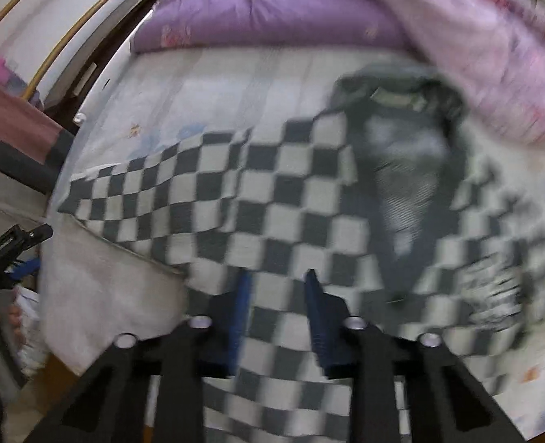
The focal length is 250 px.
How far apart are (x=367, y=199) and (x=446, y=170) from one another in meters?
0.149

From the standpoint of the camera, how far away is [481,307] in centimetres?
27.6

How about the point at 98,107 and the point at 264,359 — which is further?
the point at 98,107

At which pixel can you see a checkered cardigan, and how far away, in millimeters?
(274, 201), 396 millimeters

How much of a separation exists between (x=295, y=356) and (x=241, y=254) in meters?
0.177

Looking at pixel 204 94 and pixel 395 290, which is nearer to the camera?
pixel 395 290

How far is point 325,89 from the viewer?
437mm

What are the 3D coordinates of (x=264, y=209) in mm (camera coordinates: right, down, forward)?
(-12, -19, 396)

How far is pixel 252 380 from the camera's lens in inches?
13.15

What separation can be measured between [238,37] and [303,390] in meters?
0.770

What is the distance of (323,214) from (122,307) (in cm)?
43.7

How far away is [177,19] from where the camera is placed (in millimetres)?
533

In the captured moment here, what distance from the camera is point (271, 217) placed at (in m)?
0.391

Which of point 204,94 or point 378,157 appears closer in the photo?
point 378,157

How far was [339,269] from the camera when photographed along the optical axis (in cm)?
34.9

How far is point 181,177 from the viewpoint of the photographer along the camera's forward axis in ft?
1.444

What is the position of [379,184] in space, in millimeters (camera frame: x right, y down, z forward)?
(164, -56, 359)

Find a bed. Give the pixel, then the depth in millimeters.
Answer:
[193, 83], 540 millimeters

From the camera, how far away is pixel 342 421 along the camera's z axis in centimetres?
28.5

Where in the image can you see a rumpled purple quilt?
(282, 2)
